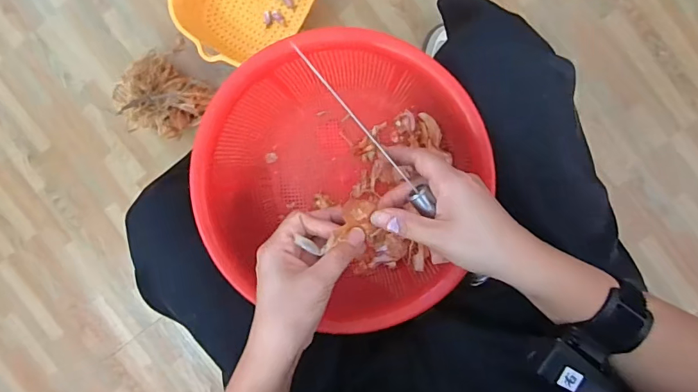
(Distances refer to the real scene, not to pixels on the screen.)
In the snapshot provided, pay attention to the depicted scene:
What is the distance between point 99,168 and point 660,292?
3.607 feet

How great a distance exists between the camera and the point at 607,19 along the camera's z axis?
0.767 meters

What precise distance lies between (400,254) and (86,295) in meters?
0.767

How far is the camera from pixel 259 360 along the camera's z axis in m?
0.325

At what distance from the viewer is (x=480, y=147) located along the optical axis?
385 millimetres

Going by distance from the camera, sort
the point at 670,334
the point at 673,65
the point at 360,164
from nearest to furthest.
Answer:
the point at 670,334 < the point at 360,164 < the point at 673,65

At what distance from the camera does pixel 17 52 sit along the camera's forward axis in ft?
2.892

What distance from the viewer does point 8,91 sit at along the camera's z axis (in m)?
0.899

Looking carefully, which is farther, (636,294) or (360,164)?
(360,164)

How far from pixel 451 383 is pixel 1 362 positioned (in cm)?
104.4

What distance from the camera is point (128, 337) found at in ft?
3.015

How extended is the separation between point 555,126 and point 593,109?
52.0 cm

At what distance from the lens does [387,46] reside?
1.258 feet

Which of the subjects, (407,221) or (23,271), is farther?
(23,271)

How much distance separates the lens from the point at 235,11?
33.05 inches

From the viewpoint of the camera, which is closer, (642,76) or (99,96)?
(642,76)

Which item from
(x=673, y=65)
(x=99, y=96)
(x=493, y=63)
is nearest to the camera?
(x=493, y=63)

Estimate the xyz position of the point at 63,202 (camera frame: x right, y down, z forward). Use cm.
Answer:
(-58.1, 1.2, 90.7)

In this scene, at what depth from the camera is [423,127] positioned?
17.69 inches

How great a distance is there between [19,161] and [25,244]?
171 millimetres

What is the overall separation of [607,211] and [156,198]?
43.2cm

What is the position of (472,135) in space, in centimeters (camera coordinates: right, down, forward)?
(10.7, -5.2, 38.5)

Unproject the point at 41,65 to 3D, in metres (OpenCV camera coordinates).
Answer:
(-0.608, -0.259, 0.881)
